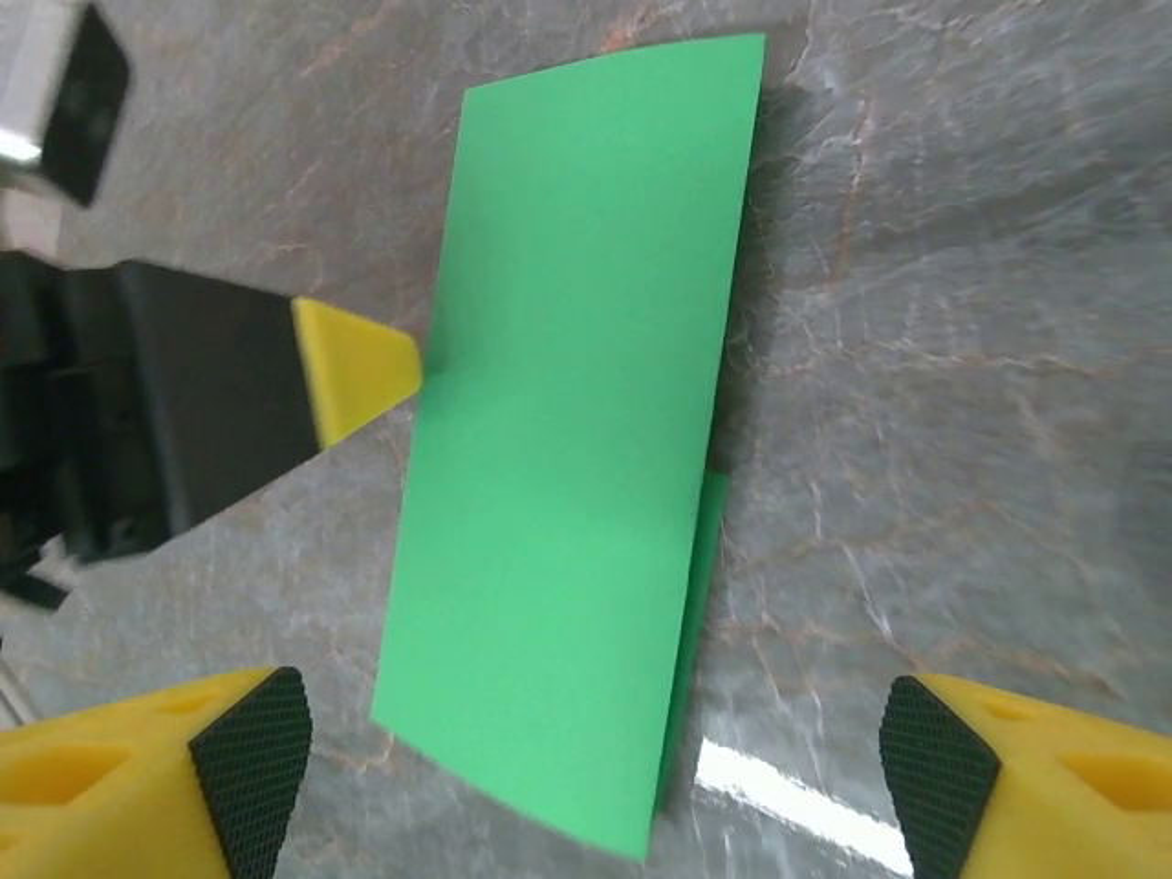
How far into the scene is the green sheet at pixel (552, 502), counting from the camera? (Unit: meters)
0.192
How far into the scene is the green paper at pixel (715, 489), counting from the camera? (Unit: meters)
0.172
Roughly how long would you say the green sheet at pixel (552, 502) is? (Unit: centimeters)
20.3
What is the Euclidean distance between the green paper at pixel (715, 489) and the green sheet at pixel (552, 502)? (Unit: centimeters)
4.5
